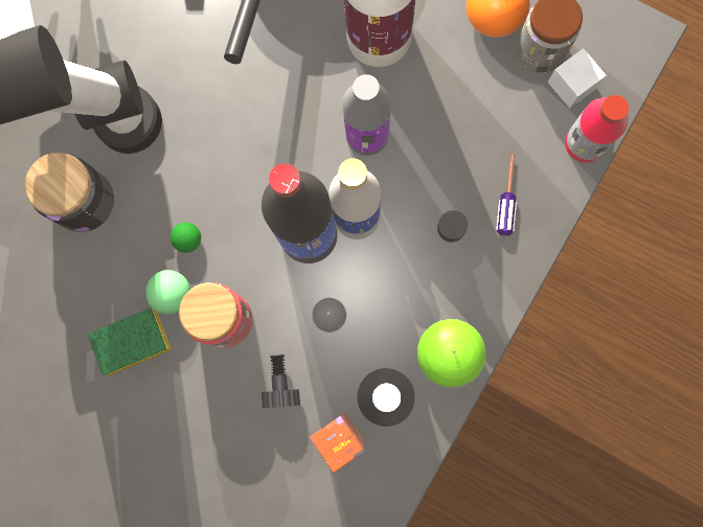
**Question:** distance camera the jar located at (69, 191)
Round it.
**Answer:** roughly 102 cm

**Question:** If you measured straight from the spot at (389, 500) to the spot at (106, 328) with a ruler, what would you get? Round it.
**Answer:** roughly 42 cm

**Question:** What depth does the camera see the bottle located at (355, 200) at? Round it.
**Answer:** roughly 94 cm

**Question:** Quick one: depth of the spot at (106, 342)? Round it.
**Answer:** roughly 107 cm

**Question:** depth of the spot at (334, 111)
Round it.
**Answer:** roughly 114 cm

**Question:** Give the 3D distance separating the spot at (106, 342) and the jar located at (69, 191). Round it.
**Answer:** roughly 20 cm

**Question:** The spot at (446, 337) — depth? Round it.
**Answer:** roughly 101 cm

